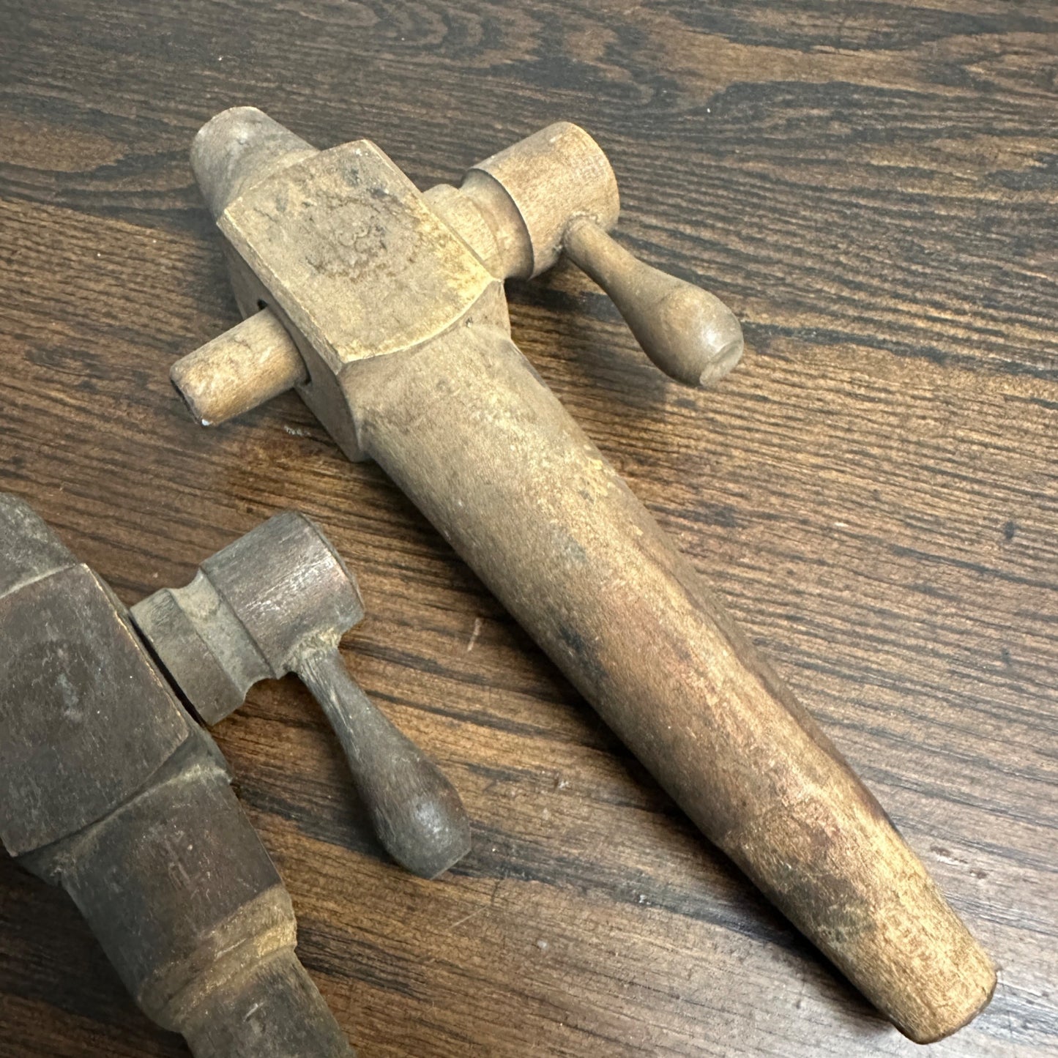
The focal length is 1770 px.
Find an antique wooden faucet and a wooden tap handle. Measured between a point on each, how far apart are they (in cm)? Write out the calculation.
Antique wooden faucet: at (560, 501), depth ~ 39.3 cm
Wooden tap handle: at (389, 772), depth ~ 39.1 cm
Gap across the image ~ 7.1 cm
Depth gap = 39.3 - 39.1 = 0.2 cm
Distance = sqrt(gap across the image**2 + depth gap**2) = sqrt(7.1**2 + 0.2**2) = 7.1 cm
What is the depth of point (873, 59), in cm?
49.4
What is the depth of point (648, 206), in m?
0.477
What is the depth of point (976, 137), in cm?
48.2
